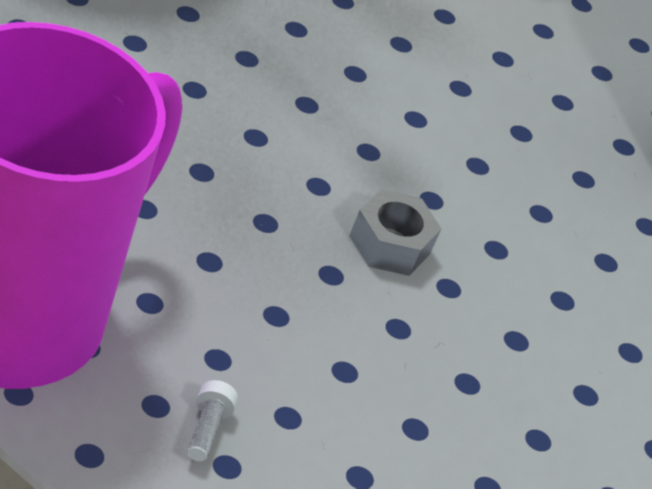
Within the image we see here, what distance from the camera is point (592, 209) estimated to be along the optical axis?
917mm

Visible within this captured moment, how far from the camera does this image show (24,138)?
764 millimetres

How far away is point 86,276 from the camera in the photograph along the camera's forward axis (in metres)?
0.718

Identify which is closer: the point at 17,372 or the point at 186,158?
the point at 17,372

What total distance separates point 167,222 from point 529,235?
169mm

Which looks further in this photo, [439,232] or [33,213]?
[439,232]

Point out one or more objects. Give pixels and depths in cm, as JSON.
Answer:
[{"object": "bolt", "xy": [213, 409], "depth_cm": 75.7}]

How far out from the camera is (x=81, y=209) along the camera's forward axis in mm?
687

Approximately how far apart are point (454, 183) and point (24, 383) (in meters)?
0.244

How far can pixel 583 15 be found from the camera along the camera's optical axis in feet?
3.349

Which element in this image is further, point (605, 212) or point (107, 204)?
point (605, 212)

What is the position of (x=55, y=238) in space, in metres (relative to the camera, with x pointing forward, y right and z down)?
(0.694, -0.095, -0.002)

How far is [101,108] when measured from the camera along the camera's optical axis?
74.6 cm

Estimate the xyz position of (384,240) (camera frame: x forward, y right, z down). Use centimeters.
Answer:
(83.9, 2.5, -0.2)

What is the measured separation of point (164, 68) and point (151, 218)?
0.098m

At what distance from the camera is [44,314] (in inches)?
28.50

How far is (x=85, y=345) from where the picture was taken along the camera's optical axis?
29.83 inches

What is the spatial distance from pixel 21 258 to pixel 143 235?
0.429 feet
